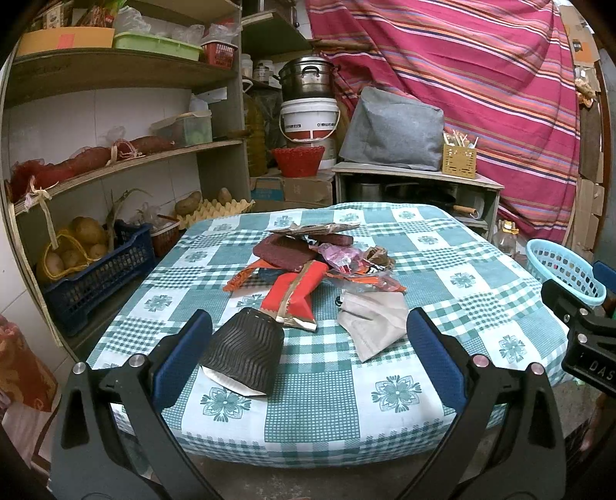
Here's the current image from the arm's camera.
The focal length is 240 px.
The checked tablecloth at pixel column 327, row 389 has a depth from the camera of 19.0 cm.
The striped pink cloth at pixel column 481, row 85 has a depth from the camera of 81.4 cm.
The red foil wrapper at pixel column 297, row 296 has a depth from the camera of 26.9 cm.
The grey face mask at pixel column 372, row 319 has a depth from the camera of 24.7 cm.
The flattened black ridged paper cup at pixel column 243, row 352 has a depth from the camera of 18.4 cm.
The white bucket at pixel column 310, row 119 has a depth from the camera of 102.5 cm.
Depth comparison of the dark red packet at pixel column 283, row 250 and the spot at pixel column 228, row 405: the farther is the dark red packet at pixel column 283, row 250.
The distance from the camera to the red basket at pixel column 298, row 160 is 93.2 cm.
